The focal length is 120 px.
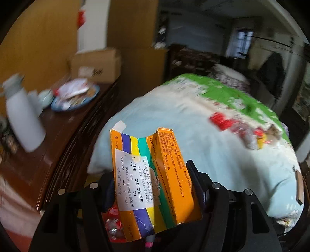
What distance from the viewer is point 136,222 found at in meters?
0.070

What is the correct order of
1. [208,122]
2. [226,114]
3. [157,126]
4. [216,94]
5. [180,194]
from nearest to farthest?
[180,194] → [157,126] → [208,122] → [226,114] → [216,94]

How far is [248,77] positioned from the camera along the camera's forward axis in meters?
1.774

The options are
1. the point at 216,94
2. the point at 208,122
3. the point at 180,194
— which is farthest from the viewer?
the point at 216,94

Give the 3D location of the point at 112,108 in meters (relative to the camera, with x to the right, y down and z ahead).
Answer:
(-0.360, -0.198, 0.927)

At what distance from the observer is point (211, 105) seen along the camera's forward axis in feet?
1.511

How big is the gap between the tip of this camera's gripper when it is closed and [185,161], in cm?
14.0

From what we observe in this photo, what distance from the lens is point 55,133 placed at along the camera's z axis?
37.3 centimetres

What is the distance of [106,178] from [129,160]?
0.032 meters

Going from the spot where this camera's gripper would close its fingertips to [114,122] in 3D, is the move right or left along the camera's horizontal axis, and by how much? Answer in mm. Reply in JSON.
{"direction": "left", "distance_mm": 119}

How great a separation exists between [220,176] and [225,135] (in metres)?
0.150

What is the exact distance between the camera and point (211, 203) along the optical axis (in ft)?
0.214

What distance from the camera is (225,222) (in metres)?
0.040

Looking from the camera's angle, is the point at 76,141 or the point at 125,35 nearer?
the point at 76,141

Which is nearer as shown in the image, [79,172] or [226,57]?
[79,172]

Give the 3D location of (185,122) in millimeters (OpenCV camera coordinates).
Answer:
(87, -29, 347)

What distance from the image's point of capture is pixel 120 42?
77.6 cm

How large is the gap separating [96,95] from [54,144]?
0.366 metres

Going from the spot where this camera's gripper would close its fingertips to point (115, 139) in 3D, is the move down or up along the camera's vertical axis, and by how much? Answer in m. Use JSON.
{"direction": "up", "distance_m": 0.027}

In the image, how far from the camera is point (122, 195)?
0.083 m

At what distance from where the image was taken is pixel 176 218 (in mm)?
66

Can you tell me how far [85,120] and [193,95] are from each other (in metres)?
0.521

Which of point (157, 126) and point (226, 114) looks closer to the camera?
point (157, 126)

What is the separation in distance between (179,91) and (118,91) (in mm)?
724

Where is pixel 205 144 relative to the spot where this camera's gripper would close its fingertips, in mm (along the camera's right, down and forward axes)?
(131, -2, 162)

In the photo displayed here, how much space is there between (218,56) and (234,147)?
4.205m

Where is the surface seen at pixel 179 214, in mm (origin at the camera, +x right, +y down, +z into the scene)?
(16, 57, 68)
